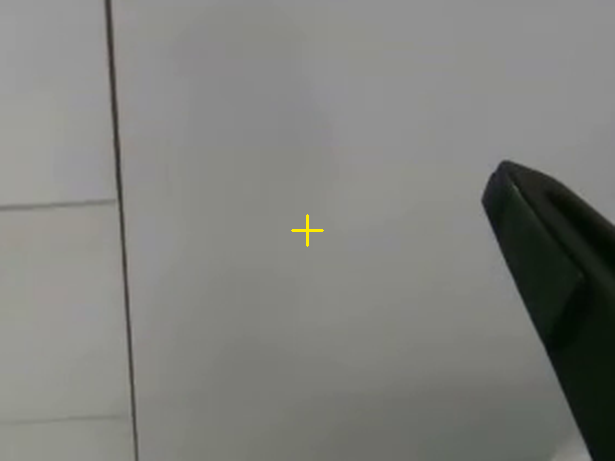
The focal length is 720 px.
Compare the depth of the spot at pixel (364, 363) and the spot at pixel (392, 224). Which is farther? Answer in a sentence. The spot at pixel (364, 363) is the more distant one.
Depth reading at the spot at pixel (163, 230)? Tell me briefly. Somewhere near 42.4 cm.
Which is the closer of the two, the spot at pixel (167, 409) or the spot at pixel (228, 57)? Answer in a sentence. The spot at pixel (228, 57) is closest.
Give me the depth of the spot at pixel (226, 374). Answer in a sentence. The camera is 53.4 cm from the spot at pixel (226, 374).
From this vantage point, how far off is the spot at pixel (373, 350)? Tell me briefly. About 55.4 cm from the camera.
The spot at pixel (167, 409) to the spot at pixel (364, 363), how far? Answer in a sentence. That's roughly 15.7 cm.
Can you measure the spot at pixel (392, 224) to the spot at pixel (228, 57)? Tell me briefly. Straight line: 16.4 cm.
